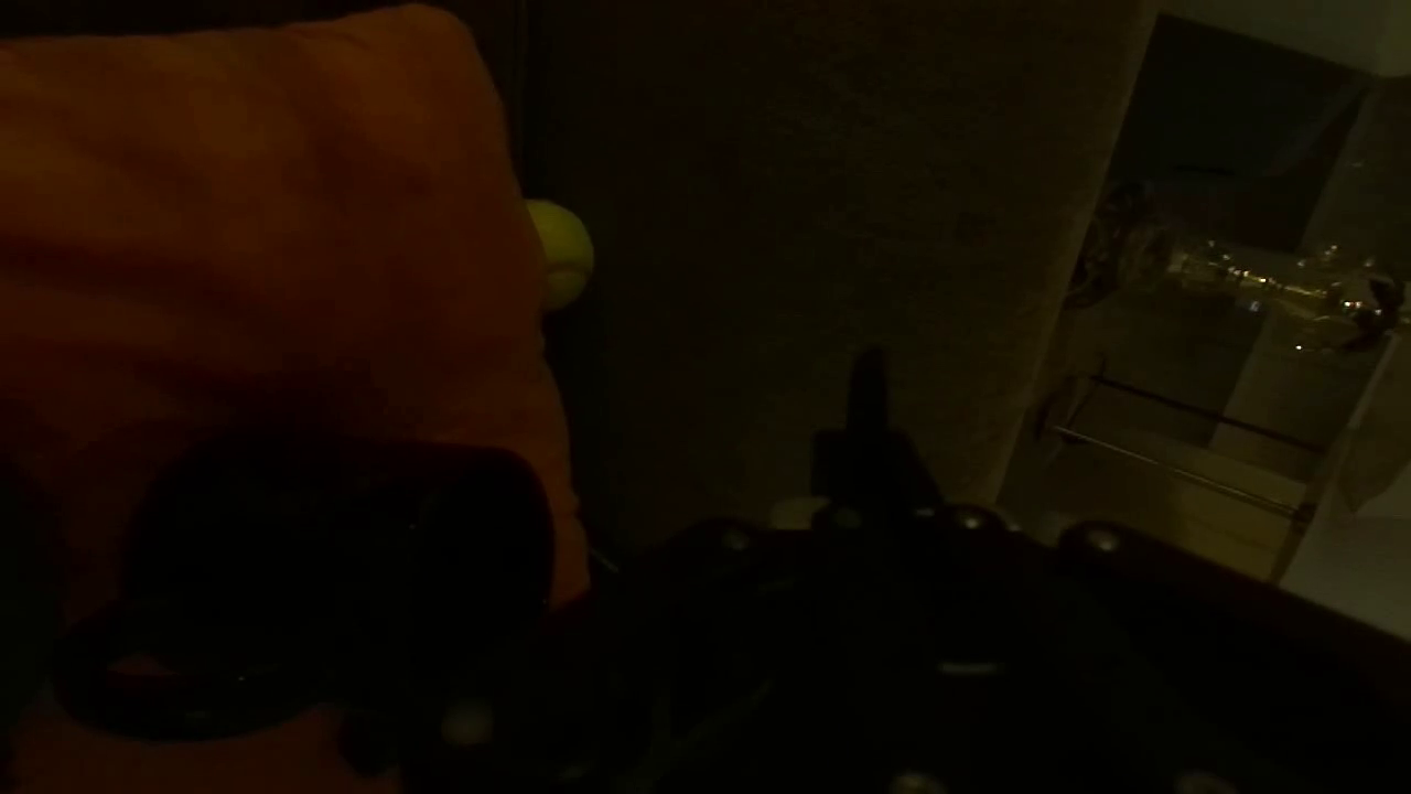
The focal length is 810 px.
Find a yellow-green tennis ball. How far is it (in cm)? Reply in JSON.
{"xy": [566, 255], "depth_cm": 41.7}
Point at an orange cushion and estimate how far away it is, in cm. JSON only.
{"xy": [277, 220], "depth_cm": 25.0}
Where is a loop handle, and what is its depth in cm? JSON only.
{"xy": [88, 687], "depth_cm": 19.4}
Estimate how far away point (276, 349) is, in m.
0.251
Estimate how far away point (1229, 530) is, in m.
1.502
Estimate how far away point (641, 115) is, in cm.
40.1
